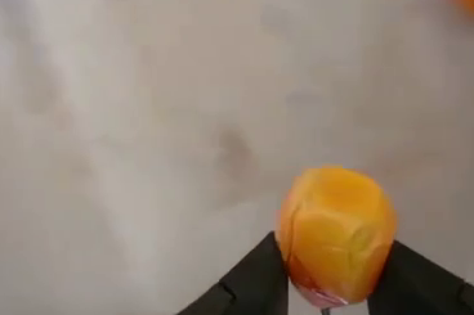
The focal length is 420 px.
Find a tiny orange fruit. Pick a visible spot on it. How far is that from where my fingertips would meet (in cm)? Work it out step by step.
Where the fingertips would meet: pixel (322, 246), depth ≈ 10.9 cm
Tiny orange fruit: pixel (335, 237), depth ≈ 8.4 cm
Ahead = object depth - fingertip depth = 8.4 - 10.9 = -2.5 cm
Right of the fingertips ≈ 0.0 cm
Down from the fingertips ≈ -0.6 cm
Distance = √(ahead² + right² + down²) = √((-2.5)² + 0.0² + (-0.6)²) = 2.6 cm
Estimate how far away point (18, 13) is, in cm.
19.6
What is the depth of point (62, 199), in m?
0.202
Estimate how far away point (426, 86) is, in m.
0.124
